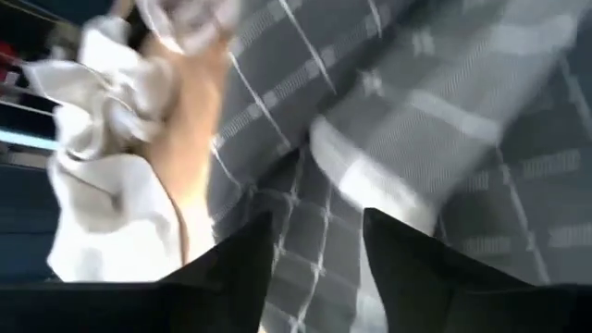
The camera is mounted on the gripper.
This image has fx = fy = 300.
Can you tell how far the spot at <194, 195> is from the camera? Around 0.304 m.
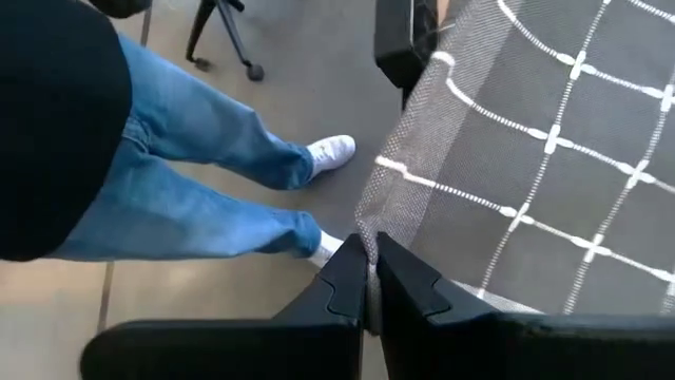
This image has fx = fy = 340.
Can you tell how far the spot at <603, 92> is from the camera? Around 0.179 m.
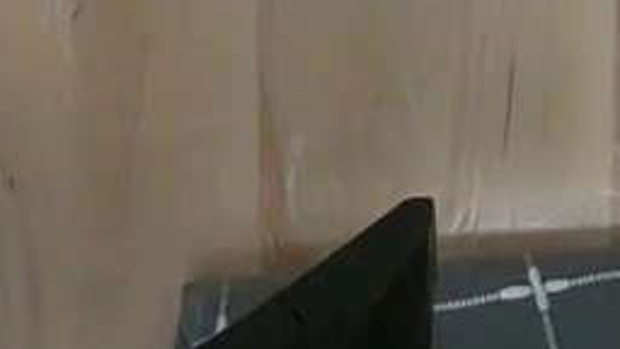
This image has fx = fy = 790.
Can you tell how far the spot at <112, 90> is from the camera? Around 0.201 m.
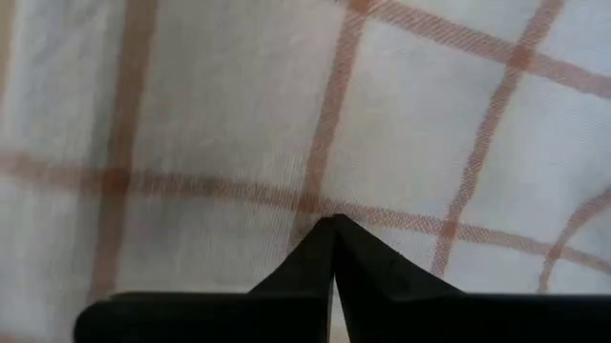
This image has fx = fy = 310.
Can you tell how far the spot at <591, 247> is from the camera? Around 0.138 m.
